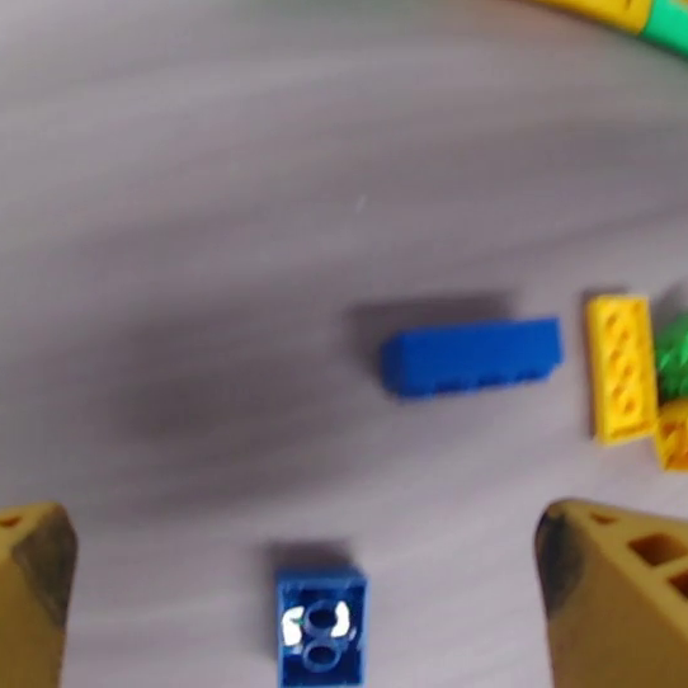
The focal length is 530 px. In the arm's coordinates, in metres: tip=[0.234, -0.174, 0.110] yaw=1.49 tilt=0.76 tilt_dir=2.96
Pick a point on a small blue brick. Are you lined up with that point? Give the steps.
Small blue brick: at (321, 603)
Where the gripper would land if lowered straight down: (271, 491)
Gap right in the picture: about 0.016 m
Gap up in the picture: about -0.042 m
Picture right, in the arm's axes = (cos(yaw), sin(yaw)) = (cos(1.49), sin(1.49)) = (0.081, 0.997)
Picture up, in the arm's axes = (-sin(yaw), cos(yaw)) = (-0.997, 0.081)
Move = gap right * picture right + gap up * picture up = 0.016 * (0.081, 0.997) + (-0.042) * (-0.997, 0.081) = (0.043, 0.013) m
Target = tip + move = (0.234, -0.174) + (0.043, 0.013) = (0.277, -0.161) m
Length of the move = sqrt(0.043^2 + 0.013^2) = 0.045 m
Lined up (within 0.02 m)? 0.045 >= 0.02, so no
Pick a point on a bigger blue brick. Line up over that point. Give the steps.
Bigger blue brick: at (466, 357)
Where the gripper would land if lowered straight down: (271, 491)
Gap right in the picture: about 0.063 m
Gap up in the picture: about 0.046 m
Picture right, in the arm's axes = (cos(yaw), sin(yaw)) = (cos(1.49), sin(1.49)) = (0.081, 0.997)
Picture up, in the arm's axes = (-sin(yaw), cos(yaw)) = (-0.997, 0.081)
Move = gap right * picture right + gap up * picture up = 0.063 * (0.081, 0.997) + 0.046 * (-0.997, 0.081) = (-0.041, 0.067) m
Target = tip + move = (0.234, -0.174) + (-0.041, 0.067) = (0.193, -0.107) m
Length of the move = sqrt((-0.041)^2 + 0.067^2) = 0.079 m
Already lined up (within 0.02 m)? 0.079 >= 0.02, so no
